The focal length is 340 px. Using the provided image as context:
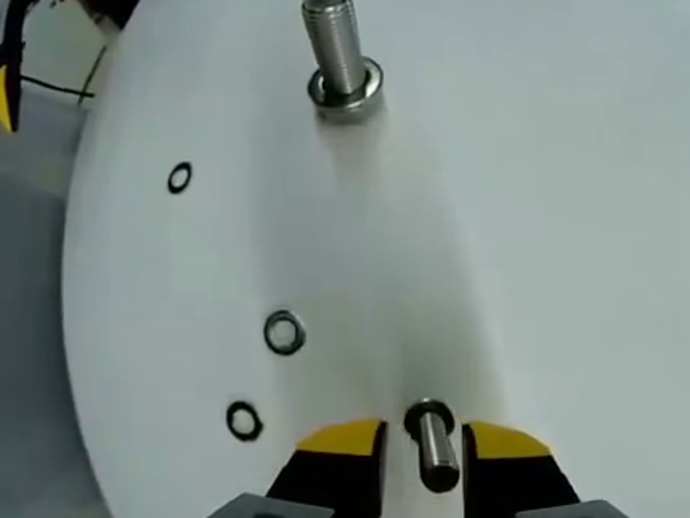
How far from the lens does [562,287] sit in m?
0.124

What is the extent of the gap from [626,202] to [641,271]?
0.036 meters

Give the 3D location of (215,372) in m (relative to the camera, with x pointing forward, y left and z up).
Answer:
(0.145, 0.062, -0.051)

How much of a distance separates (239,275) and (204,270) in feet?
0.069

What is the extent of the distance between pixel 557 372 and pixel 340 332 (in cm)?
9.3

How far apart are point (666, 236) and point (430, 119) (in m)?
0.138

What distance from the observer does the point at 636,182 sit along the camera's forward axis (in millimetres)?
126

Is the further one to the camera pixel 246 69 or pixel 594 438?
pixel 246 69

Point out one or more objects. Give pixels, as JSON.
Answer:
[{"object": "small bolt", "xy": [434, 459]}]

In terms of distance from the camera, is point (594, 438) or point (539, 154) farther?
point (539, 154)

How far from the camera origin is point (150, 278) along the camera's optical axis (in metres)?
0.165

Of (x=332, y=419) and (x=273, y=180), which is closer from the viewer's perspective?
(x=332, y=419)

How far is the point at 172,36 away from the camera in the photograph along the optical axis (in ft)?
0.734

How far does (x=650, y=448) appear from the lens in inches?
3.70

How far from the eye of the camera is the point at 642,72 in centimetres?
13.9

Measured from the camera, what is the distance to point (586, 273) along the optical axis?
12.3 centimetres

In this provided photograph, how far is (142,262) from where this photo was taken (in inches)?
6.63

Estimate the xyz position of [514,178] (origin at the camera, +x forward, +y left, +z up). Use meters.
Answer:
(0.139, -0.076, 0.038)
